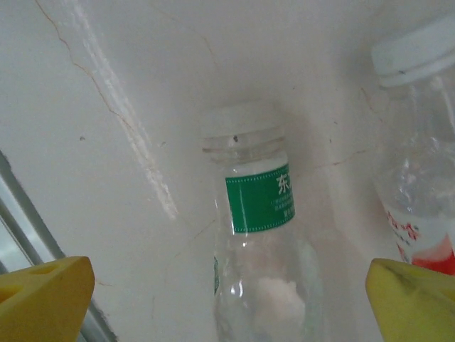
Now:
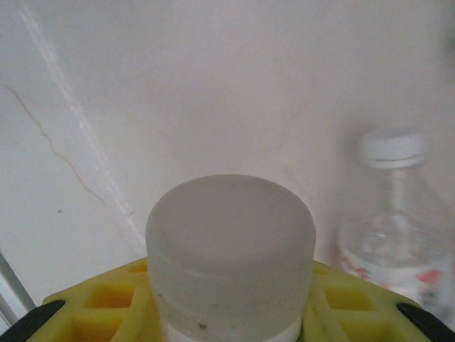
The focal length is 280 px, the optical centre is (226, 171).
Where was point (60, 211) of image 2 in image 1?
[81, 138]
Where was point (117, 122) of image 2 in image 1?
[148, 22]
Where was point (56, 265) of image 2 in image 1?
[79, 203]
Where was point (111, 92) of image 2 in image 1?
out of view
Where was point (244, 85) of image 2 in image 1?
out of view
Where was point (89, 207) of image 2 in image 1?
[115, 134]
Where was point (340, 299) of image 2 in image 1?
on the gripper
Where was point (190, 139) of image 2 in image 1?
[239, 46]
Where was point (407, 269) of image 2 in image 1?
out of view
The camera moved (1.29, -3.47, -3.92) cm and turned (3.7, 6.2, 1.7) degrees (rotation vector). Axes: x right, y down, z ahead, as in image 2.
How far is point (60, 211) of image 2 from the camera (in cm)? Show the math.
In image 1: (81, 138)
Lens distortion: small
Without the rotation = (81, 138) rotated by (-3.7, -6.2, -1.7) degrees = (40, 160)
Disparity in y = 160 - 211 = -51 px
Pixels from centre = 160 - 171 = -11 px
Depth = (focal length × move down - pixels from centre × move ahead) / disparity = (280 × (-3.47) - (-11) × (-3.92)) / (-51) = (-971.6 - 43.12) / (-51) = -1014.72 / (-51) = 19.9 cm
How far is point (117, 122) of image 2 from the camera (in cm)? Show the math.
In image 1: (148, 22)
Lens distortion: small
Without the rotation = (148, 22) rotated by (-3.7, -6.2, -1.7) degrees = (113, 42)
Disparity in y = 42 - 122 = -80 px
Pixels from centre = 42 - 171 = -129 px
Depth = (focal length × move down - pixels from centre × move ahead) / disparity = (280 × (-3.47) - (-129) × (-3.92)) / (-80) = (-971.6 - 505.68) / (-80) = -1477.28 / (-80) = 18.5 cm
